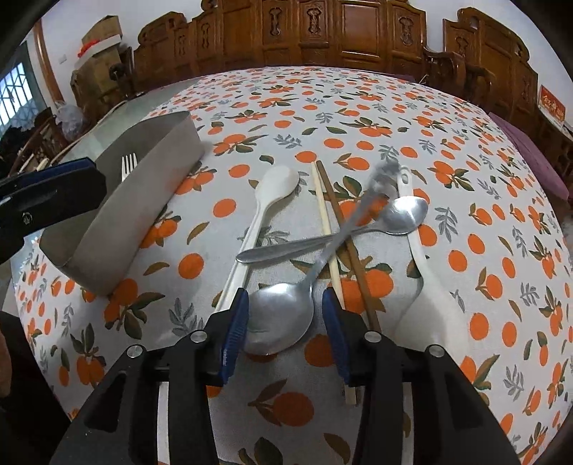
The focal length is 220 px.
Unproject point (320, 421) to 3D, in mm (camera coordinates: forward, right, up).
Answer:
(88, 19, -96)

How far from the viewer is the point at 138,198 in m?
0.155

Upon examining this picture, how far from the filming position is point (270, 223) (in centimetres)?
16.5

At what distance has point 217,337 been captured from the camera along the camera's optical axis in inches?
3.12

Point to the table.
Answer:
(466, 150)

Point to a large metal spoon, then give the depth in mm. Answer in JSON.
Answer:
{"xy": [279, 318], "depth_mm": 118}

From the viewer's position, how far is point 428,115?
0.884 ft

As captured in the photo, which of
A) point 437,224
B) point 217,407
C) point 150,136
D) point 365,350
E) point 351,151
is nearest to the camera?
point 365,350

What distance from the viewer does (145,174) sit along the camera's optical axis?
156mm

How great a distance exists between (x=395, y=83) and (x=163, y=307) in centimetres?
59.4

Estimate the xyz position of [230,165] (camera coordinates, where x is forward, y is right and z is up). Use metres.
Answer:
(0.212, -0.056, 0.077)

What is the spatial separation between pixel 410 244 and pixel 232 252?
128mm

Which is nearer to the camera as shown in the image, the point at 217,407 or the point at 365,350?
the point at 365,350

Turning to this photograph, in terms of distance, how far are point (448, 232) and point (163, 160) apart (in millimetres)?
257

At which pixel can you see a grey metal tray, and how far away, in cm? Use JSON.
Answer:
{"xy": [143, 186], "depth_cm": 15.7}

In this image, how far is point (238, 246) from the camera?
0.156 meters

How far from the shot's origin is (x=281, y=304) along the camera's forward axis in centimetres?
12.2

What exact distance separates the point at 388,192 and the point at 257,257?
4.80 inches

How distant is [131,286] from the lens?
0.144m

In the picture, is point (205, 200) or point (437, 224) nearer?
point (437, 224)
